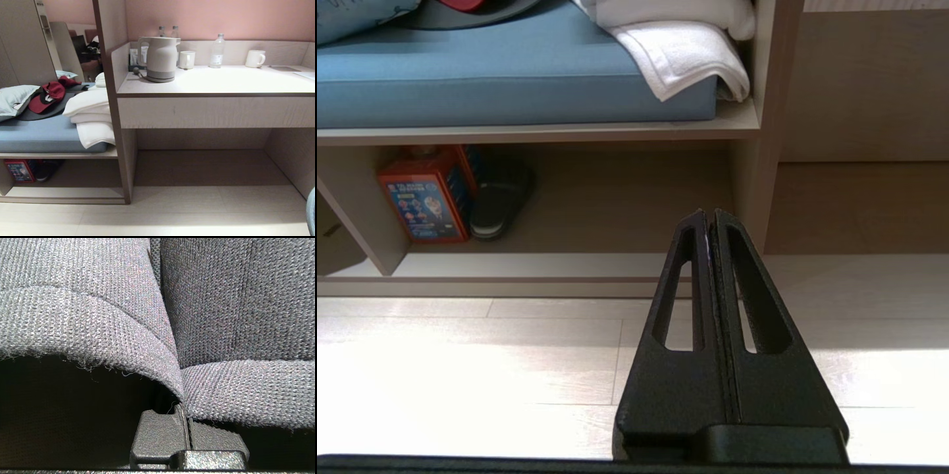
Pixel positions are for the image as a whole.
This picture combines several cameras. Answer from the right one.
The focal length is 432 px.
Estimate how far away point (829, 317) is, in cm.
91.3
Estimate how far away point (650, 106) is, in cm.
67.7
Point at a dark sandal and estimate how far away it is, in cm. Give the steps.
Position in the image: (502, 200)
Edge pixels: (478, 190), (522, 207)
Size in pixels = sqrt((522 - 478)^2 + (207 - 190)^2) = 47 px
Physical size ≈ 10.9 cm
Distance from the camera = focal length * physical size / size in pixels = 432 * 10.9 / 47 = 100.2 cm
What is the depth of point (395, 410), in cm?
80.8
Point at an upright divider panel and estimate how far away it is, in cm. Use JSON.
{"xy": [752, 172], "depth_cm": 75.0}
